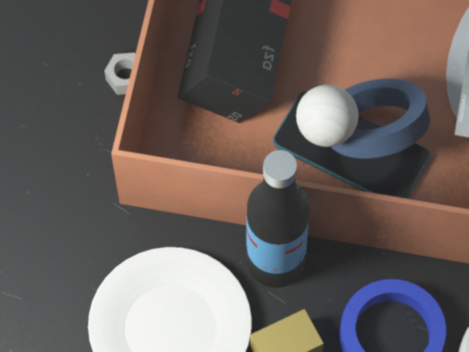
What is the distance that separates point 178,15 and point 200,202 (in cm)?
24.5

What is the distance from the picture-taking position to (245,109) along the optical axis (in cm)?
174.7

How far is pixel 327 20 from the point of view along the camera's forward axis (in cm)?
183.3

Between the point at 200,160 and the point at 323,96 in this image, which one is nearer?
the point at 323,96

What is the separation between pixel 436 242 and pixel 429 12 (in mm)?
291

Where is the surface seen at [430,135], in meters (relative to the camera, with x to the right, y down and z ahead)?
(0.208, -0.043, 1.773)

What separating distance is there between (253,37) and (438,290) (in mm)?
323

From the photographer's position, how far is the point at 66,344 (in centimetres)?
168.1

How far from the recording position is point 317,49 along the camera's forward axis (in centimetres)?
181.8

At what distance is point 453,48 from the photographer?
1.810 meters

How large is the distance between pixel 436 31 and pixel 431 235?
26.9cm

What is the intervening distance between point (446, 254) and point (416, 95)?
166 millimetres

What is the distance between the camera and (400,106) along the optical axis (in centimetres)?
175.6

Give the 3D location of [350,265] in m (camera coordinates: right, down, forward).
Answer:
(0.119, 0.092, 1.715)

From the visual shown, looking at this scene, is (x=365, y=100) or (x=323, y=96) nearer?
(x=323, y=96)

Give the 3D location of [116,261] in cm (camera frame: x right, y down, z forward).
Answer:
(-12.1, 8.8, 171.9)

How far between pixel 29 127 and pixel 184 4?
0.222 m

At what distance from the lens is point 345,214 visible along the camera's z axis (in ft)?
5.454

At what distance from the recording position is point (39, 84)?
1805 millimetres

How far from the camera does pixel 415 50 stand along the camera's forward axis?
1.817 meters
